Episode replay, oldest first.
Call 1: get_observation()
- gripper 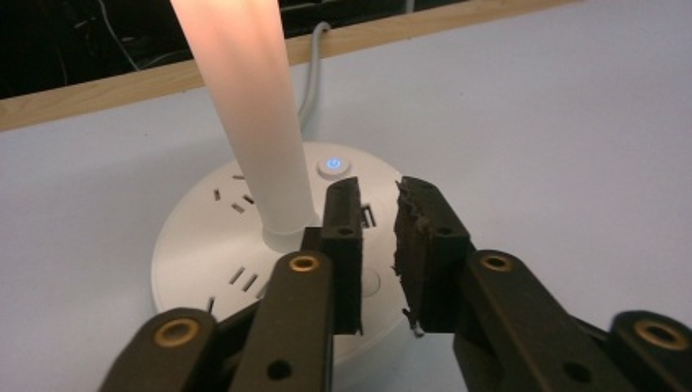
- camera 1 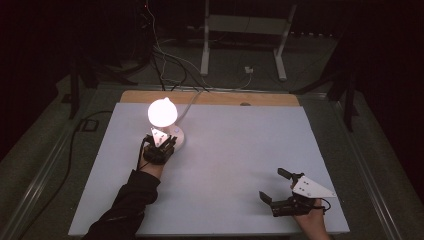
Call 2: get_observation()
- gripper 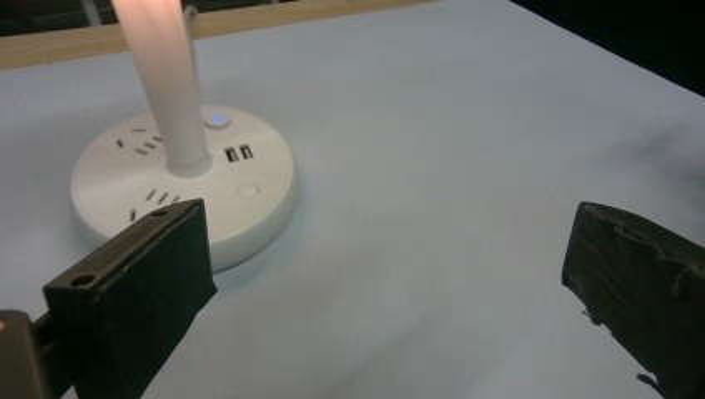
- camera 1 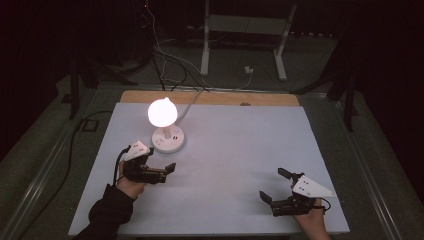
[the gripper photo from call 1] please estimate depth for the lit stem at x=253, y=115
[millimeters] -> 96
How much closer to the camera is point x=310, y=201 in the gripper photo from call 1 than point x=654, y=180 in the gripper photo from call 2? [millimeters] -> 173
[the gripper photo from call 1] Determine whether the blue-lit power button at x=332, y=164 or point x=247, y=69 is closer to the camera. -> point x=247, y=69
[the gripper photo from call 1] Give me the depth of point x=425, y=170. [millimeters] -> 209
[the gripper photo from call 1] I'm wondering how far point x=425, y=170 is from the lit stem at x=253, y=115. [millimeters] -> 134
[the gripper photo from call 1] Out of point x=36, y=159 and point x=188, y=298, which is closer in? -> point x=188, y=298
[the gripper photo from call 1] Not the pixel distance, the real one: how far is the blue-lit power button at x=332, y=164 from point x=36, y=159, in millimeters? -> 210
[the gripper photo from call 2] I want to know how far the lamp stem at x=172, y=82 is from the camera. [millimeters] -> 155
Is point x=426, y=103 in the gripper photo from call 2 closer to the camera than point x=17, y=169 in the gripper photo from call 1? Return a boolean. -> False
